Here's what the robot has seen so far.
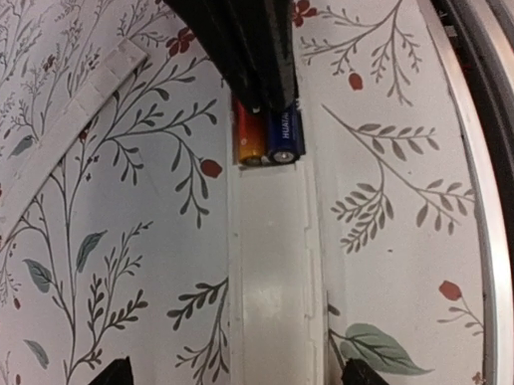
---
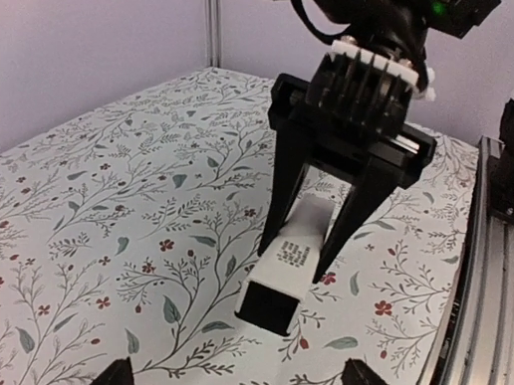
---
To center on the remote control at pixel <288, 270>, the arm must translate right.
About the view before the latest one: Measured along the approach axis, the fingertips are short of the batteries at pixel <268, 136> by 4.2 centimeters.
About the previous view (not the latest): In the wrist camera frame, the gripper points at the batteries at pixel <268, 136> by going up.
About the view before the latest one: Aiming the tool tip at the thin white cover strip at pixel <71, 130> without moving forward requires 9.8 centimeters left and 5.0 centimeters up.
